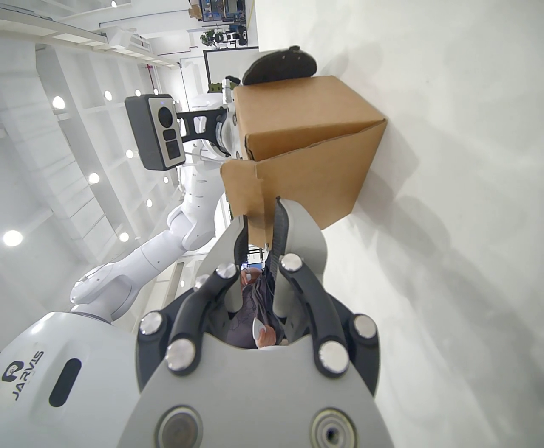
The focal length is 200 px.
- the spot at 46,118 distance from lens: 3612mm
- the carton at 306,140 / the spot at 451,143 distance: 63mm
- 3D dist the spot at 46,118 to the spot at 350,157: 5753mm
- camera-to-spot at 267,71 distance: 143mm
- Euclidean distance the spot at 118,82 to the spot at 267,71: 7194mm
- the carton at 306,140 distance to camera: 110mm
